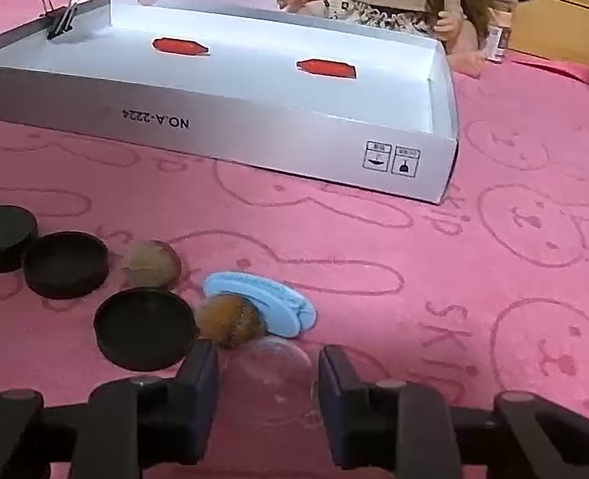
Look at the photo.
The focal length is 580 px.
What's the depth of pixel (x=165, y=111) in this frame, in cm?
29.0 centimeters
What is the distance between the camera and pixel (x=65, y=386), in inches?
6.5 inches
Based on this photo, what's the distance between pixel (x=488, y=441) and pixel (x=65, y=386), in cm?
13.0 centimeters
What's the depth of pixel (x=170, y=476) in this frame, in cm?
14.6 centimeters
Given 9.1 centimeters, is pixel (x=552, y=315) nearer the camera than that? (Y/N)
N
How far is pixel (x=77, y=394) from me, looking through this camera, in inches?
6.5 inches
